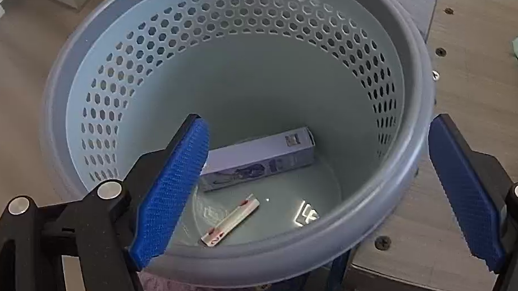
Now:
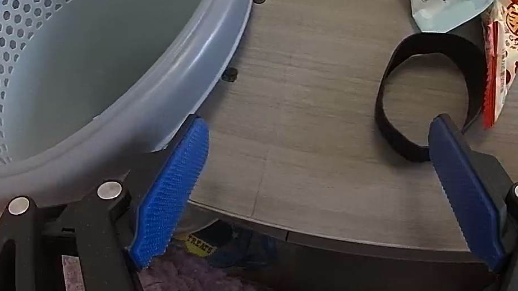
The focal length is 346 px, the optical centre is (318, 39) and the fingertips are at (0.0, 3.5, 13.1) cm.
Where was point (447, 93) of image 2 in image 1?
out of view
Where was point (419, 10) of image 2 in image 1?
out of view
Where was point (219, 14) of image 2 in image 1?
[421, 130]
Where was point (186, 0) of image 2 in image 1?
[318, 69]
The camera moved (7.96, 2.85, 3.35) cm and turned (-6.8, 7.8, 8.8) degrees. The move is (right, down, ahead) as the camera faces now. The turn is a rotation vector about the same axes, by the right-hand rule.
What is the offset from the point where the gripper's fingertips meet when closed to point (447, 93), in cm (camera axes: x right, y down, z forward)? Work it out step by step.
Match in image 1: out of view, so can't triangulate
Depth ≈ 15.9 cm
Right of the camera ≈ 6.3 cm
Down from the camera ≈ 2.7 cm
Offset = (right, down, depth) - fingertips = (6.3, 2.7, 15.9) - (0.0, 3.5, 13.1) = (6.3, -0.8, 2.8) cm
Between the fingers? no
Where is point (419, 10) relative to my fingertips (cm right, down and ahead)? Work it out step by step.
Match in image 1: out of view, so can't triangulate
Depth ≈ 17.8 cm
Right of the camera ≈ 5.4 cm
Down from the camera ≈ -1.5 cm
Offset = (right, down, depth) - fingertips = (5.4, -1.5, 17.8) - (0.0, 3.5, 13.1) = (5.4, -5.0, 4.7) cm
Between the fingers? no
